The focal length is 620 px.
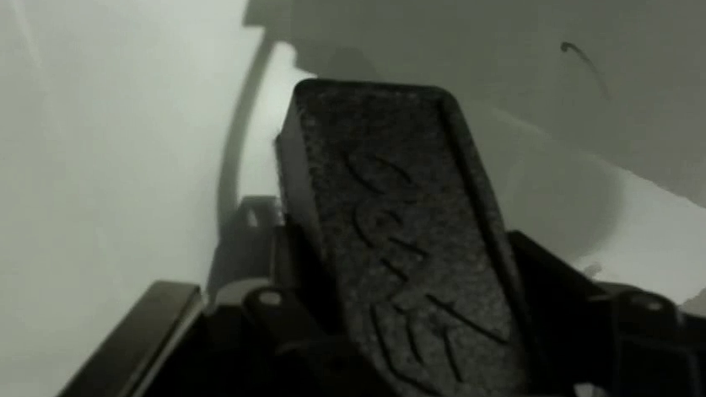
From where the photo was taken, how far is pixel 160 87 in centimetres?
21.8

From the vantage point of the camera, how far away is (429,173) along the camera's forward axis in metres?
0.157

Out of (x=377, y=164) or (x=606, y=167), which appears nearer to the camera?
(x=377, y=164)

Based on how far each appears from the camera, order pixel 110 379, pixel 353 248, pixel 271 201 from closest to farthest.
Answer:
pixel 110 379, pixel 353 248, pixel 271 201

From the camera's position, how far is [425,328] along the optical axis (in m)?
0.130

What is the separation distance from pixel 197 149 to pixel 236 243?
0.037 m

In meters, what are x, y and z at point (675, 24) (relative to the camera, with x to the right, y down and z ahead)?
(0.133, -0.073, 0.272)

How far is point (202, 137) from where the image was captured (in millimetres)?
212

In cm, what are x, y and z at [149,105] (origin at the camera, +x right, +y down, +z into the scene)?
(-7.2, -3.3, 21.5)

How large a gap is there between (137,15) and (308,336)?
0.174 meters

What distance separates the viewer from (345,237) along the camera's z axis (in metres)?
0.140

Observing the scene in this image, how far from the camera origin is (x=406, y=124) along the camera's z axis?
165mm

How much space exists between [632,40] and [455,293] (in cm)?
17.7

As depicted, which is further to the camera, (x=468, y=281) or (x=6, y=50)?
(x=6, y=50)

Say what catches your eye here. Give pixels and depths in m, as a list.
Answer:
- dark block (409, 221): 0.146 m

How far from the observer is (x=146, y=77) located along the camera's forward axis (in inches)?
8.63

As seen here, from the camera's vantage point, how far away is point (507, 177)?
8.85 inches

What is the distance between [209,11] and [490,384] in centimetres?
17.7
